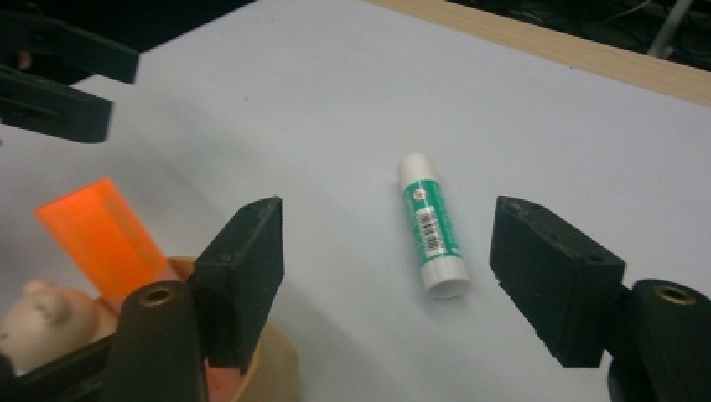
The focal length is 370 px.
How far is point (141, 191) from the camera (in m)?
0.286
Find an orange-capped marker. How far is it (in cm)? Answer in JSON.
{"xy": [89, 220], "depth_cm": 11.9}
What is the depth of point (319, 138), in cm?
30.6
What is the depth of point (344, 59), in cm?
38.2
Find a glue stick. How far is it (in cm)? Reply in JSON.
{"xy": [443, 272], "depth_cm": 19.2}
